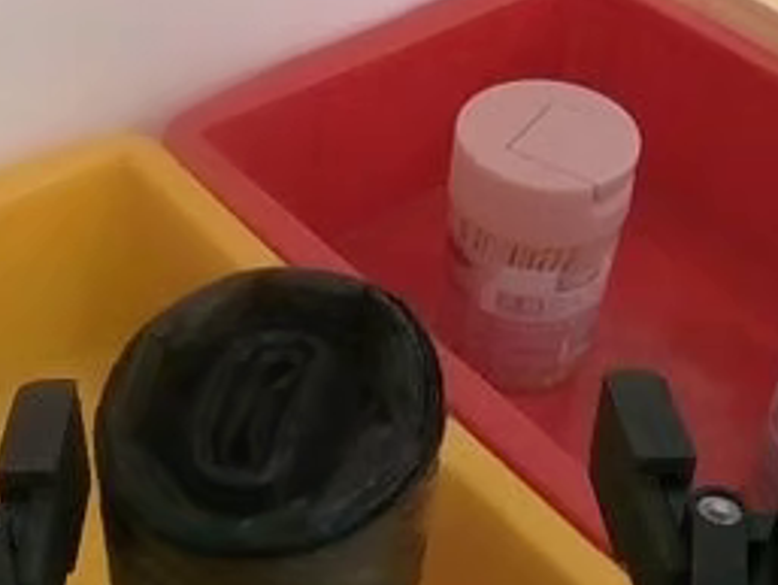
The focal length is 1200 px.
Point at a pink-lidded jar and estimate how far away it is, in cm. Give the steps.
Location: (546, 150)
Edge pixels: (452, 219), (613, 251)
Size in pixels = sqrt((613 - 452)^2 + (251 - 219)^2) = 164 px
Physical size: about 4.4 cm
Distance = focal length * physical size / size in pixels = 1200 * 4.4 / 164 = 32.2 cm
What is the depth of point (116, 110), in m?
0.355
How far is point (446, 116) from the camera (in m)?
0.406
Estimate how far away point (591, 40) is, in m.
0.415
